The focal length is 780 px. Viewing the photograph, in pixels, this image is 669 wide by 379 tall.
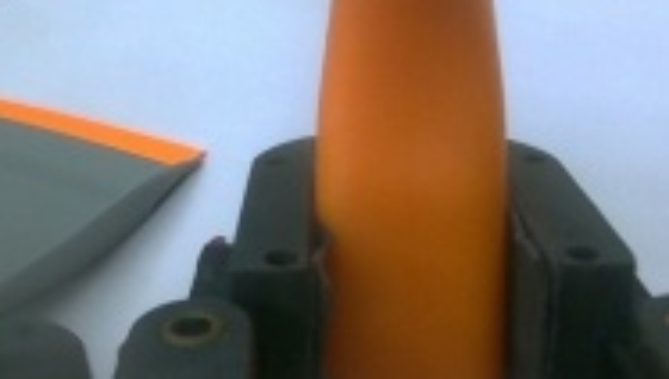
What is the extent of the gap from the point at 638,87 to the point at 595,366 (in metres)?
0.251

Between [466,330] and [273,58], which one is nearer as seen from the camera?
[466,330]

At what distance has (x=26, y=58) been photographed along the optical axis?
0.457m

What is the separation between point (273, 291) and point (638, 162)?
0.770ft

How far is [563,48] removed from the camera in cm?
33.1

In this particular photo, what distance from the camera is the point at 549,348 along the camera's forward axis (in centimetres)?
7.8

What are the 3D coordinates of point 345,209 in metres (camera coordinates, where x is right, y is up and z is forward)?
(0.001, -0.002, 0.085)

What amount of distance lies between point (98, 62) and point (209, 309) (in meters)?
0.387

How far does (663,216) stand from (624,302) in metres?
0.204

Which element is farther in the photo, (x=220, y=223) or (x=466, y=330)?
(x=220, y=223)

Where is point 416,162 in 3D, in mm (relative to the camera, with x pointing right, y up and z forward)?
(9, 3, 82)

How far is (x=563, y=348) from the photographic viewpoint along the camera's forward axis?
0.077 m

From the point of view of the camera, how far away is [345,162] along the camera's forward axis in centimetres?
8.5

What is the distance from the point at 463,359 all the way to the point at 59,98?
0.377 metres

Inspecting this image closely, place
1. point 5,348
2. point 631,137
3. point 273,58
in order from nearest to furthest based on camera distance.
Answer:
point 5,348 < point 631,137 < point 273,58

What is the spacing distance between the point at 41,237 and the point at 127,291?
6.1 cm

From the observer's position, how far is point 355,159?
0.084 meters

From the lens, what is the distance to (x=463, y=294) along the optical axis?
8.5cm

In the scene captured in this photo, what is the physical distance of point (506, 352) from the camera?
0.294 ft

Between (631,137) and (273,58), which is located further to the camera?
(273,58)

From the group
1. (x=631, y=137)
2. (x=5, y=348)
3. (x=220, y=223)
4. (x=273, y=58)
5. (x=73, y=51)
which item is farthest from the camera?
(x=73, y=51)

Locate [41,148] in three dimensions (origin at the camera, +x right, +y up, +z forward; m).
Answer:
(-0.145, 0.021, 0.383)

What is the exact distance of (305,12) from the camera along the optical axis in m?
0.405
